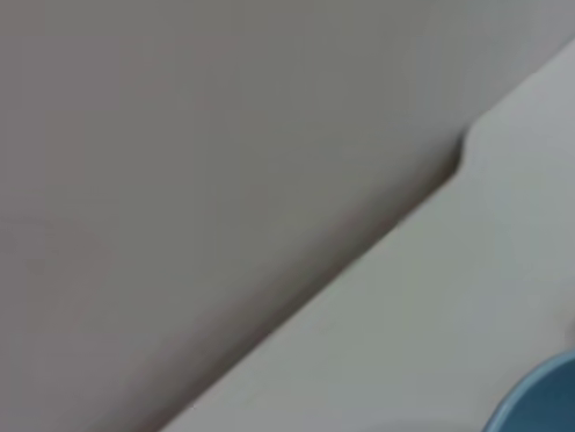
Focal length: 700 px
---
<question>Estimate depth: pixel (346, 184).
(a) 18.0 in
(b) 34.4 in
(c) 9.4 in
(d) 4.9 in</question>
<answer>(a) 18.0 in</answer>
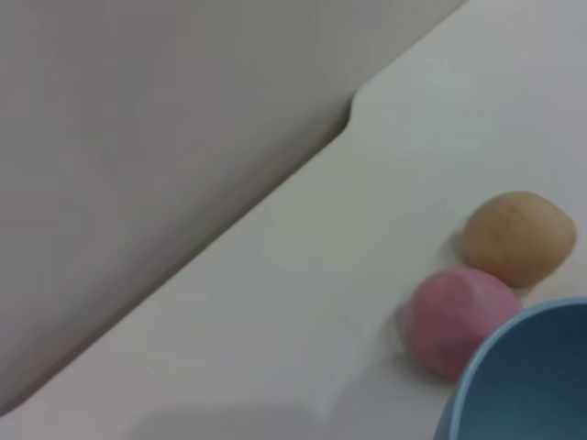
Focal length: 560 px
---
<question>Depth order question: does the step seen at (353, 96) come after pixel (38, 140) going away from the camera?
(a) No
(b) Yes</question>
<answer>(b) Yes</answer>
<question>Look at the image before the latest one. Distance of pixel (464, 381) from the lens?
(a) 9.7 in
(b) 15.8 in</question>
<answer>(b) 15.8 in</answer>
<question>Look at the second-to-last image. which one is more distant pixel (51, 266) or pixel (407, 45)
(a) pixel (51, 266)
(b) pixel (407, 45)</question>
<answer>(b) pixel (407, 45)</answer>
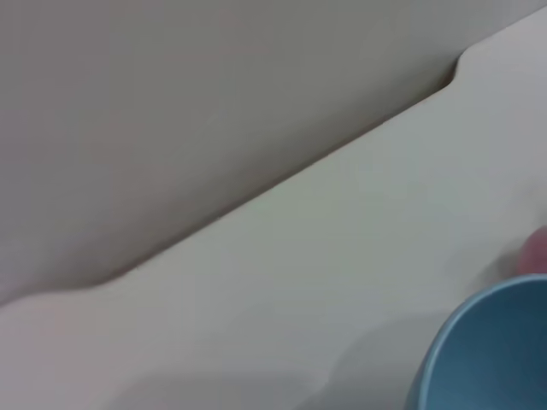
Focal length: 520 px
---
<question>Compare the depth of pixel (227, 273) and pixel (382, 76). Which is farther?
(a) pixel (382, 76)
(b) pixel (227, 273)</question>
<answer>(a) pixel (382, 76)</answer>
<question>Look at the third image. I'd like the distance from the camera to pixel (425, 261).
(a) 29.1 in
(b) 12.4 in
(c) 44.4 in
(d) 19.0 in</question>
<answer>(b) 12.4 in</answer>
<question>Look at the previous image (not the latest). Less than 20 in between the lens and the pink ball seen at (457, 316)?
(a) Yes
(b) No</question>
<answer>(a) Yes</answer>
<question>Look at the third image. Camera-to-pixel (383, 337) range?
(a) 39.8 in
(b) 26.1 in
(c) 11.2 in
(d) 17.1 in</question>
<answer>(c) 11.2 in</answer>
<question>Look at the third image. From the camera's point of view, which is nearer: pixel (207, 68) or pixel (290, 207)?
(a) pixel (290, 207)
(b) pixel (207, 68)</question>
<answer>(b) pixel (207, 68)</answer>
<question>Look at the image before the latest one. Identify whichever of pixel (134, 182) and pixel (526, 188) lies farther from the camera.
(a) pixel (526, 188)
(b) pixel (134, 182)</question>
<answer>(a) pixel (526, 188)</answer>
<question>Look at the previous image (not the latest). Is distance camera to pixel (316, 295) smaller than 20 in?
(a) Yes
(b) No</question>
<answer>(a) Yes</answer>
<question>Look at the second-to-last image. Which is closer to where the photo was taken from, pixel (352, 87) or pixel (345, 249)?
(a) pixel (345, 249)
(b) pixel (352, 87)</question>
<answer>(a) pixel (345, 249)</answer>
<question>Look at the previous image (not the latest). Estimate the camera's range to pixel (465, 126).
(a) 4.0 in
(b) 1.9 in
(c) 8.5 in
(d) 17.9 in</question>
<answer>(d) 17.9 in</answer>
